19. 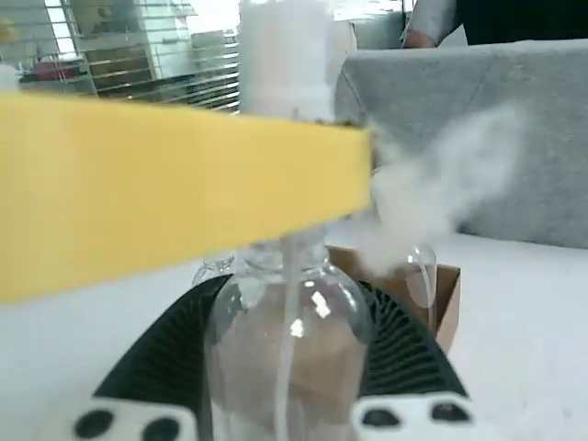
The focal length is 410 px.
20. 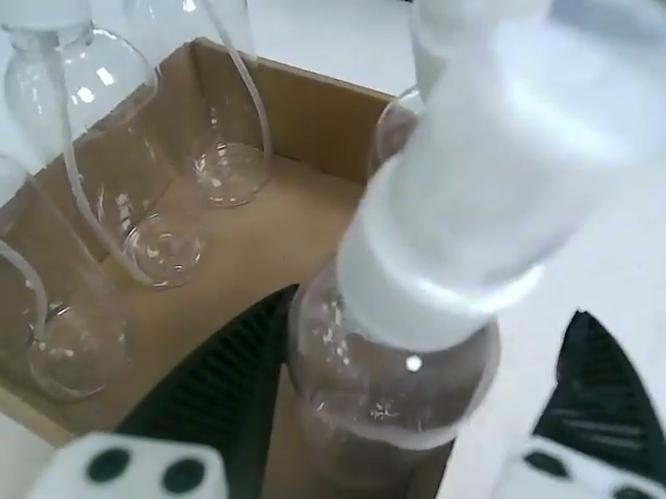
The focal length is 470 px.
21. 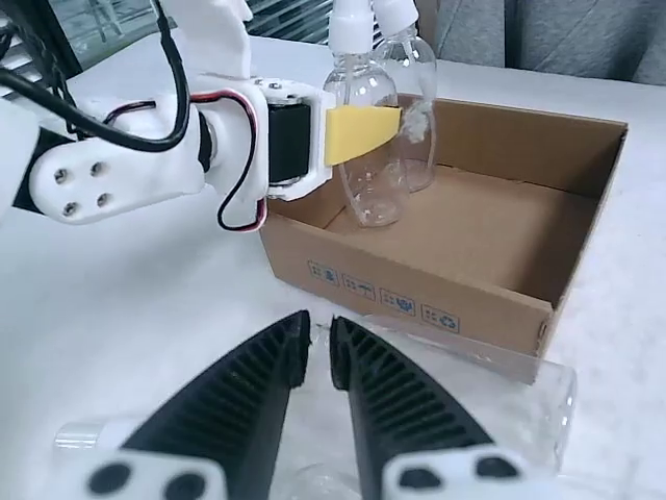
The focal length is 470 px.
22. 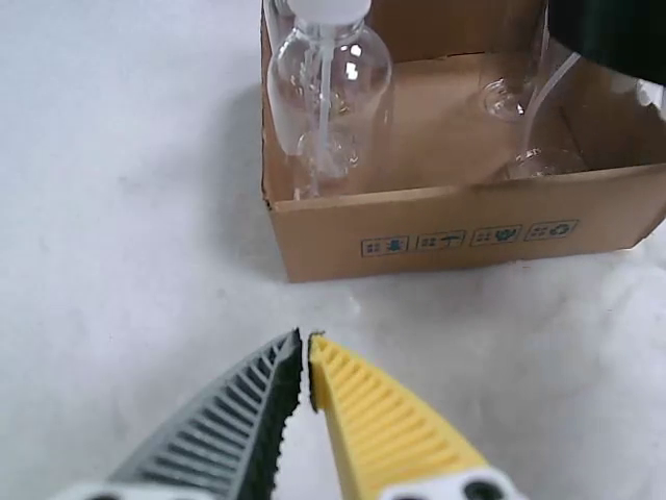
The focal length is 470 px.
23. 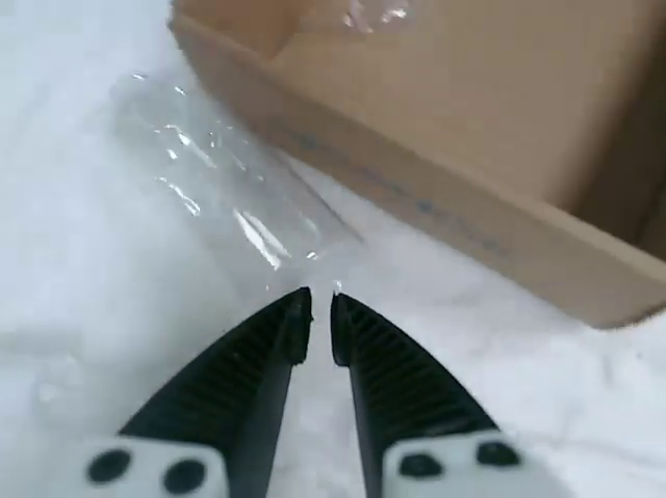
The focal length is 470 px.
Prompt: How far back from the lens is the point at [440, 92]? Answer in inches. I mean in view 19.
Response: Looks like 15.8 inches.

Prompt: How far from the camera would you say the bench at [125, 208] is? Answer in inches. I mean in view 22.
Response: 9.7 inches.

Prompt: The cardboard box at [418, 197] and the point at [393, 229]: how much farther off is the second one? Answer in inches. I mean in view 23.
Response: Roughly 0.9 inches.

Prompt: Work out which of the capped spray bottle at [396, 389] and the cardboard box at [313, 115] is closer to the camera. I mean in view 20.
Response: The capped spray bottle sits closer.

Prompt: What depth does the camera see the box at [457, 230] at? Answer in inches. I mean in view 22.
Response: Approximately 7.6 inches.

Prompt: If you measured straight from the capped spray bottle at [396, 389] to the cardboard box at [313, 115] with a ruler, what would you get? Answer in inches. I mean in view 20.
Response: I get 5.4 inches.

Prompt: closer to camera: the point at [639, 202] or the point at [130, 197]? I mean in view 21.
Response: Going with the point at [130, 197].

